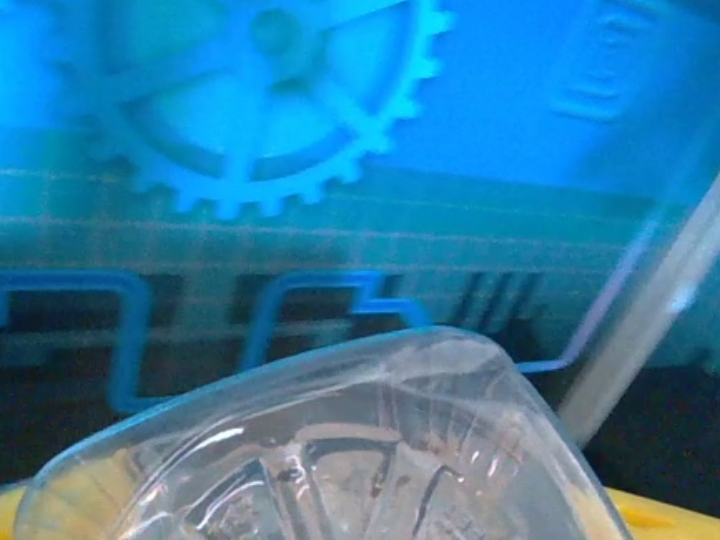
Camera-to-surface at (105, 235) range? Answer in millimeters. Reply in plain English. Estimated at 466 mm.
Camera-to-surface at (501, 132) range? Answer in millimeters. Reply in plain English. Estimated at 587 mm.
Camera-to-surface at (569, 421) range? Answer in millimeters. Reply in plain English. Estimated at 954 mm.
Camera-to-surface at (228, 240) range? Answer in millimeters. Reply in plain English. Estimated at 518 mm.
Camera-to-surface at (54, 404) range? Answer in millimeters. Reply in plain English. Estimated at 527 mm.
Camera-to-surface at (714, 358) range? Answer in millimeters. Reply in plain English. Estimated at 804 mm.
Does the surface at (178, 329) lie beyond 300 mm of the camera? True or false? True.
